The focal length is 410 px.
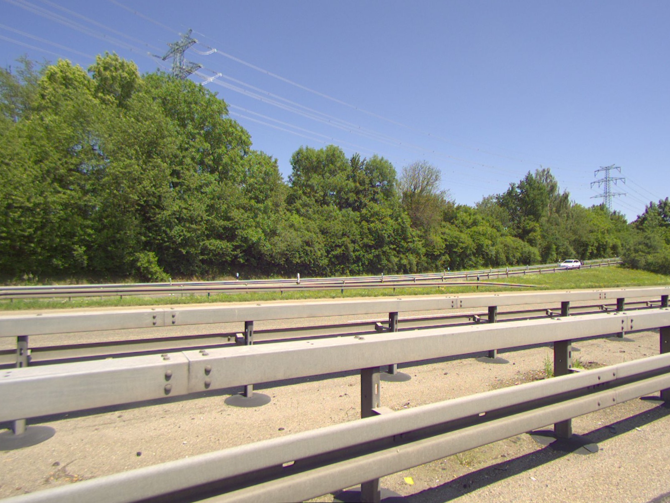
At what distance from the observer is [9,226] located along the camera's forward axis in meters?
25.6

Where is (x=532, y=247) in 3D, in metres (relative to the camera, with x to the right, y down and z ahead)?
(33.77, -0.64, 70.75)

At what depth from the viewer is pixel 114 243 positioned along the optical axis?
31.2 m

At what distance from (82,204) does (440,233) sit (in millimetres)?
41124

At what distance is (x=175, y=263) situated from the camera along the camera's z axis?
112 feet

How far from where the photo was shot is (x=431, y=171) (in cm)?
5321

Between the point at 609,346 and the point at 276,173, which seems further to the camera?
the point at 276,173

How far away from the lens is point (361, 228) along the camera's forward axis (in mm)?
46047

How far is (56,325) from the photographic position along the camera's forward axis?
34.6ft

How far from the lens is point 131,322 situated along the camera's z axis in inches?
436

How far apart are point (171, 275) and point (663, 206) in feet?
259

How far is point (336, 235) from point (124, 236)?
68.1ft

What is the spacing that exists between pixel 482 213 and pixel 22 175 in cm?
6508

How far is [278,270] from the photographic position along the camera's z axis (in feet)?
131

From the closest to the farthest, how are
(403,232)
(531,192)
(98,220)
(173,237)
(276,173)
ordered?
1. (98,220)
2. (173,237)
3. (276,173)
4. (403,232)
5. (531,192)

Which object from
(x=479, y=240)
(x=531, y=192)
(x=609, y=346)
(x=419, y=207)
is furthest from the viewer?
(x=531, y=192)

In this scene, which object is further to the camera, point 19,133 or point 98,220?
point 98,220

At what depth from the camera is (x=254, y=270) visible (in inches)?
1506

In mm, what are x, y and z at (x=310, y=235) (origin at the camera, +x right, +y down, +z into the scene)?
(-2442, -1501, 40741)

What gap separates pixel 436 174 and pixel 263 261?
27.2m

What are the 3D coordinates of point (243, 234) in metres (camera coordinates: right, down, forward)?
(-8.44, -1.54, 37.71)

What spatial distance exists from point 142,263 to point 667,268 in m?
67.6
